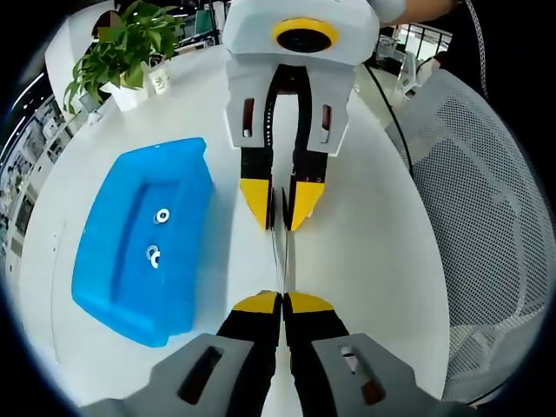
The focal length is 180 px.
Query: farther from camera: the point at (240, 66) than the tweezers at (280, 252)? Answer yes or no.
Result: no
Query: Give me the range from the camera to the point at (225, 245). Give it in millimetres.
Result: approx. 152 millimeters
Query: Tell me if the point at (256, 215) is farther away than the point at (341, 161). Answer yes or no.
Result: no
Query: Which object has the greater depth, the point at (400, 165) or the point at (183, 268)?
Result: the point at (400, 165)
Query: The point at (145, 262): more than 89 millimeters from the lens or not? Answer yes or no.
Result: yes
